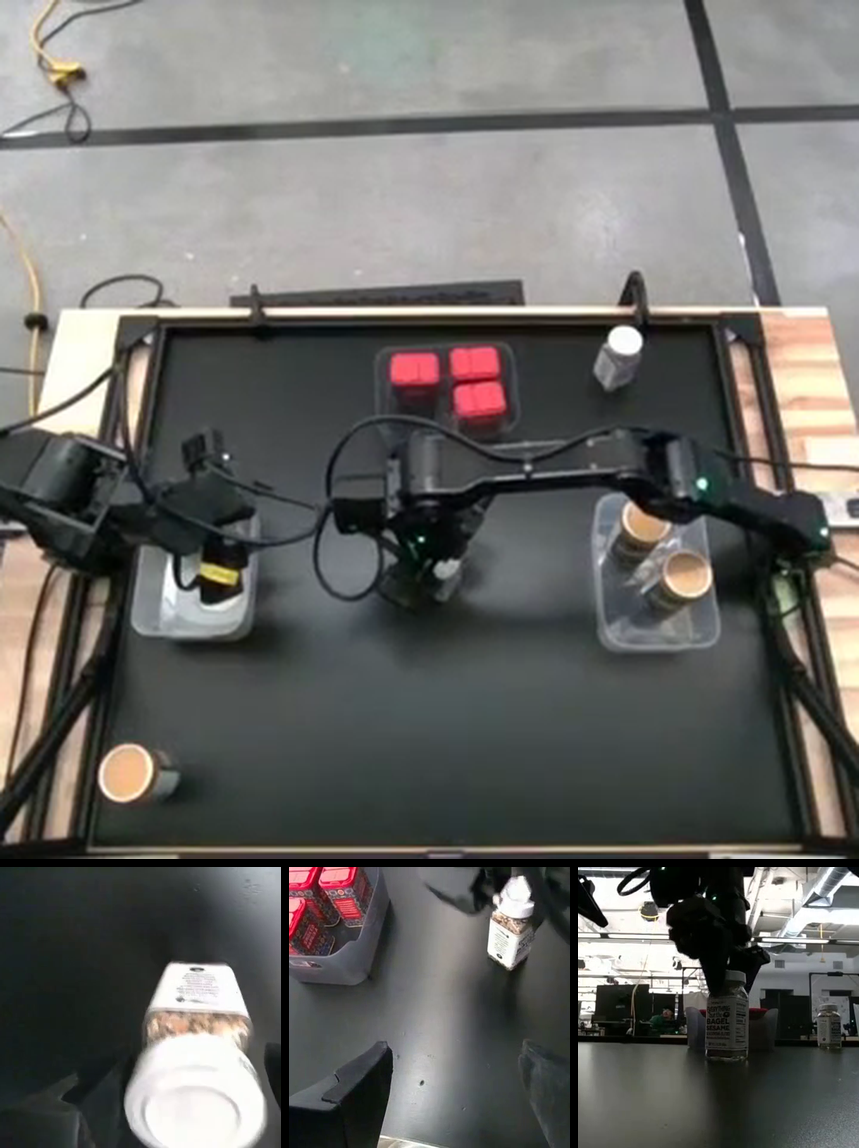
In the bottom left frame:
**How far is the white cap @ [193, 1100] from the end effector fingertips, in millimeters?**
39 mm

